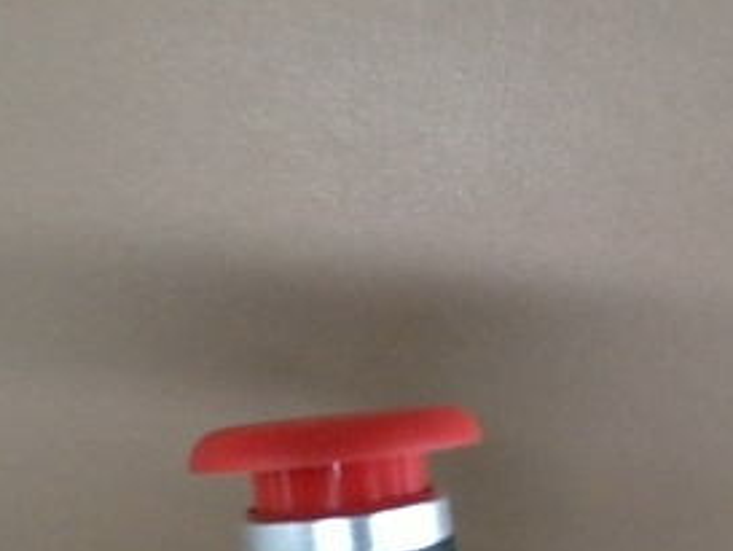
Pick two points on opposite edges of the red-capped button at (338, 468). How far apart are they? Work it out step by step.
Real size ≈ 1.3 cm
Opposite edges: (333, 418), (343, 514)
Size in pixels = √((343 - 333)² + (514 - 418)²) = 97 px
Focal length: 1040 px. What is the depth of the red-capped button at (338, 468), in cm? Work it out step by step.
Distance = focal length · real size / size in pixels = 1040 · 1.3 / 97 = 13.9 cm
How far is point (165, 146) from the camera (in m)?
0.26
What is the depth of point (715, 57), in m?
0.26
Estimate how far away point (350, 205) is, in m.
0.27
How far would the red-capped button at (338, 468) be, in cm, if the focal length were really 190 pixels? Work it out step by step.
Distance = focal length · real size / size in pixels = 190 · 1.3 / 97 = 2.5 cm
